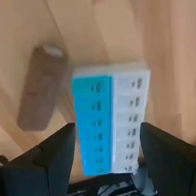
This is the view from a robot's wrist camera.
Does the pill organiser located at (110, 121) lie on the left-hand or right-hand side of the gripper?
=> Compared with the jaws, the pill organiser located at (110, 121) is off to the right.
With 0.24 m more along my pointing direction, would I still be short of the pill organiser located at (110, 121)? (yes/no)
=> No.
